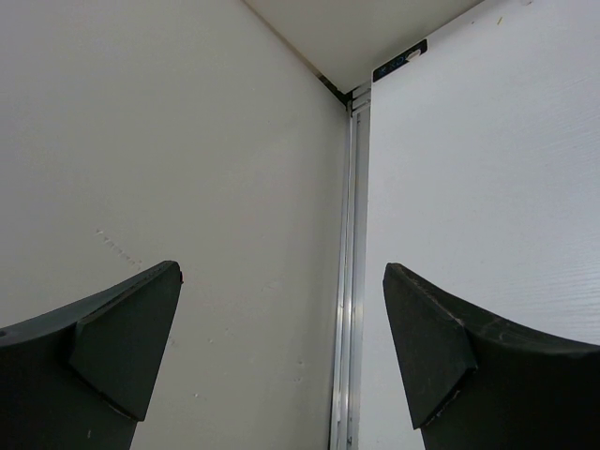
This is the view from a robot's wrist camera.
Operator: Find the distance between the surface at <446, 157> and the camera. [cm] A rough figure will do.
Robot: roughly 50 cm
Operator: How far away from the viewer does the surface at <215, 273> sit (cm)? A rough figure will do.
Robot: roughly 44 cm
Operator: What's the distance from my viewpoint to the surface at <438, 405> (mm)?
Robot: roughly 92 mm
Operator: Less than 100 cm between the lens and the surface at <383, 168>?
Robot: yes
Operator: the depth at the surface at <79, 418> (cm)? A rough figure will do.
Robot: roughly 8 cm
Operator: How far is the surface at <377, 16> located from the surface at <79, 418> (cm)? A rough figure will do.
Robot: roughly 69 cm
